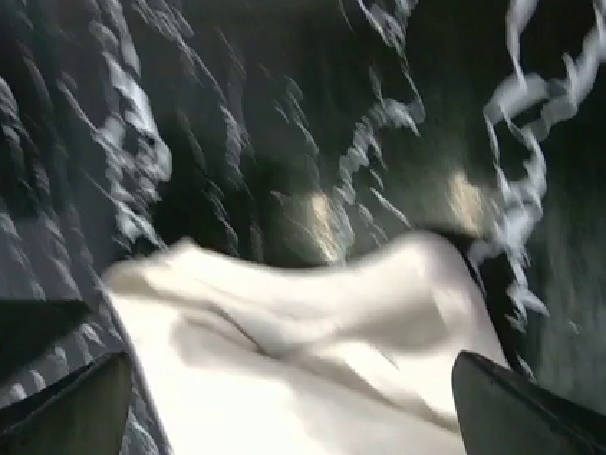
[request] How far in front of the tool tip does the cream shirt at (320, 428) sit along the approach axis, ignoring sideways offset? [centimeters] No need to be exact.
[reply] About 3 centimeters along the axis.
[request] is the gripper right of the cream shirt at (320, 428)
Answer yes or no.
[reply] No
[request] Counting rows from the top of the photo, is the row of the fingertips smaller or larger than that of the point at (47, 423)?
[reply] The row number is smaller for the fingertips.
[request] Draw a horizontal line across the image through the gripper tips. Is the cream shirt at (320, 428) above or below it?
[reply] The cream shirt at (320, 428) appears below the gripper tips in the image.
